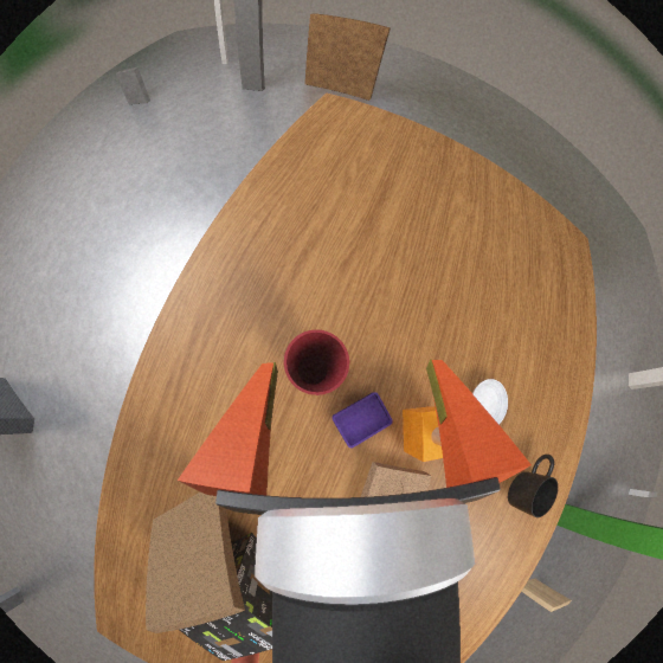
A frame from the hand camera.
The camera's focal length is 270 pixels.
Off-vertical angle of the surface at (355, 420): 90°
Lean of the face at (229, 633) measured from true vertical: 90°
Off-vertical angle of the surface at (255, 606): 1°
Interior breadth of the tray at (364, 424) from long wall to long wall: 1.9 inches
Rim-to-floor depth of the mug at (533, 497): 2.6 inches
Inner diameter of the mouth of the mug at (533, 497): 3.0 inches
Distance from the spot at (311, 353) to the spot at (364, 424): 5.0 inches
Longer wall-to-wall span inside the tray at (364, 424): 2.7 inches
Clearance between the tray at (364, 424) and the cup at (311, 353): 1.8 inches
